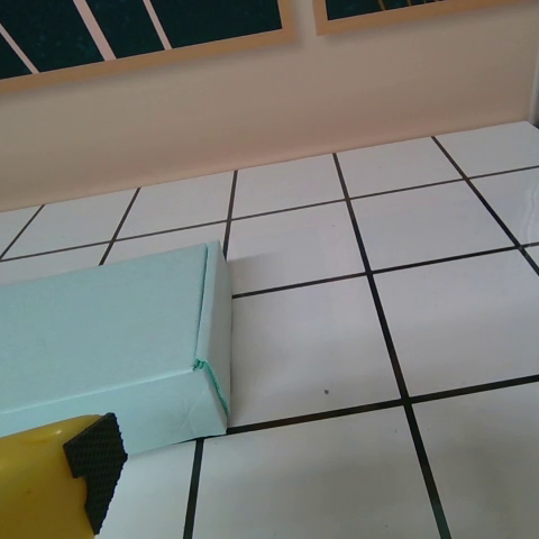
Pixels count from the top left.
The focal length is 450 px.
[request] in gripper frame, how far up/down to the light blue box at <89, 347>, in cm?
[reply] 5.2 down
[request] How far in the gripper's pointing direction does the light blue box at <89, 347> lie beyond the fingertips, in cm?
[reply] 10.3
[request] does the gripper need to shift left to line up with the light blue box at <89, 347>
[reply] Yes
